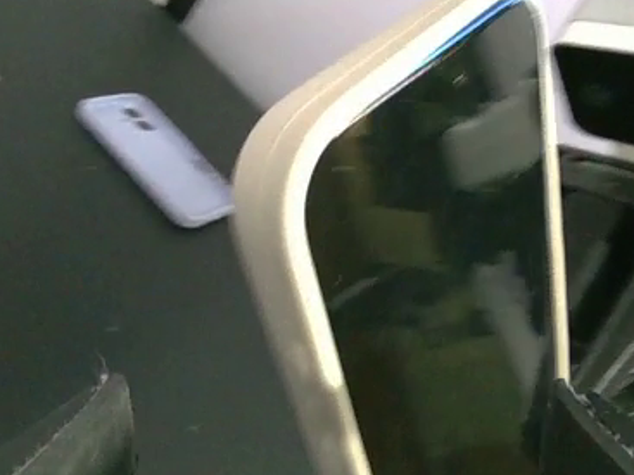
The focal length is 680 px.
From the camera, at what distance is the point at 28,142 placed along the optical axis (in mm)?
525

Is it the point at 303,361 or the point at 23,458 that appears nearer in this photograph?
the point at 23,458

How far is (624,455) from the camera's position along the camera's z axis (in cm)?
7.4

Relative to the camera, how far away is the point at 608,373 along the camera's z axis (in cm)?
18.1

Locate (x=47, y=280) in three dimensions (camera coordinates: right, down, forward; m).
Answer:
(-0.175, 0.028, 0.446)

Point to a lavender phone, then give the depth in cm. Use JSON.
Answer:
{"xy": [152, 159], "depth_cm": 59.5}

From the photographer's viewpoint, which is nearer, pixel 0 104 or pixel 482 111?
pixel 482 111

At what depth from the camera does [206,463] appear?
1.388ft

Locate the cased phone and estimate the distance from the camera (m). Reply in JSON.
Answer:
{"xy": [418, 289], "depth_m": 0.116}

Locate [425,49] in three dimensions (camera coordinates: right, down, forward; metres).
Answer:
(0.016, -0.028, 0.100)

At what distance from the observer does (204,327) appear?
1.643 feet

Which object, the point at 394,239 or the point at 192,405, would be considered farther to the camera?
the point at 192,405

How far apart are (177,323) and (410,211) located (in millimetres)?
400

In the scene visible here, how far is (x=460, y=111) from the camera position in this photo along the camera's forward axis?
0.366 feet

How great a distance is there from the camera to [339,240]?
3.82 inches

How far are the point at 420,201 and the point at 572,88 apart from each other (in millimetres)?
114

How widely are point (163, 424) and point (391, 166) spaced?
361 mm

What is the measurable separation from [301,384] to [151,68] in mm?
663

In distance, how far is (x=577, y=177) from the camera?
0.23m
